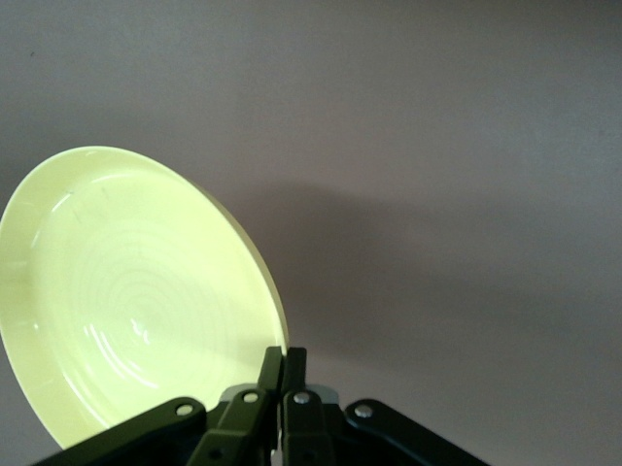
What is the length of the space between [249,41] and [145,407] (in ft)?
1.052

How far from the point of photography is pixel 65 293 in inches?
8.70

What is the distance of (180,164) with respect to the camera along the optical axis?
39.5cm

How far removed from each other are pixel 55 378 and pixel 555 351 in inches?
18.98

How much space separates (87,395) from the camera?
0.223m

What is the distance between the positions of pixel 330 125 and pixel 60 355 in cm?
29.1

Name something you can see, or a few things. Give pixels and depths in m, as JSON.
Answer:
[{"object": "yellow plate", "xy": [136, 301], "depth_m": 0.207}]

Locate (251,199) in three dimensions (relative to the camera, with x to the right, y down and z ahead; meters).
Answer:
(-0.066, -0.037, 0.401)

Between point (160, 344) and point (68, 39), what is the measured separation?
0.338 meters

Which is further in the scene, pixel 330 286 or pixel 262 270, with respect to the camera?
pixel 330 286

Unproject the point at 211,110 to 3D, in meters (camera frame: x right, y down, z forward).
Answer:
(-0.103, -0.125, 0.377)

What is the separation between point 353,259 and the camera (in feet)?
1.358

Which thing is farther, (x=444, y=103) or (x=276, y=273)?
(x=276, y=273)

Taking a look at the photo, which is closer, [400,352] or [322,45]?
[322,45]

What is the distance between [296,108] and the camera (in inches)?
14.65

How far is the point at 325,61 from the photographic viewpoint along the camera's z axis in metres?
0.359

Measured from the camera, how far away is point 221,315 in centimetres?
18.8

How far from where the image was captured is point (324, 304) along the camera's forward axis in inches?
16.97
